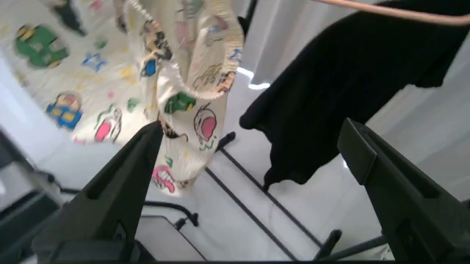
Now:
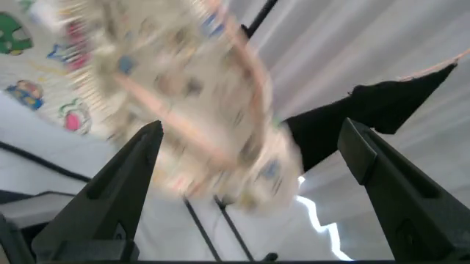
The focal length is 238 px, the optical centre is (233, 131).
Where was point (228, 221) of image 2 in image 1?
[279, 207]
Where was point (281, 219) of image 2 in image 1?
[335, 196]
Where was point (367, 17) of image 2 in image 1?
out of view
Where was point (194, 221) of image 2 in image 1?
[249, 216]
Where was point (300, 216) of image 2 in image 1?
[354, 188]
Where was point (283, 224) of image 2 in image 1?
[338, 199]
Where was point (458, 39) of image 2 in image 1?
out of view
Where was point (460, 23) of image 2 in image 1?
out of view
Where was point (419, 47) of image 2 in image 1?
out of view
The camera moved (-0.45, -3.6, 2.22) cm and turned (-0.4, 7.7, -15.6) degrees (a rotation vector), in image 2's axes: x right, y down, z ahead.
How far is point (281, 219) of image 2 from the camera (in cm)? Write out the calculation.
In image 1: (335, 196)
Lens distortion: small
Without the rotation = (335, 196) rotated by (0.4, -7.7, 15.6) degrees = (280, 211)
Disparity in y = 211 - 219 = -8 px, too small to triangulate
Depth ≈ 128.4 cm
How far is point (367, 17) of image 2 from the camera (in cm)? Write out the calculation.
In image 1: out of view, so can't triangulate
Depth ≈ 96.6 cm
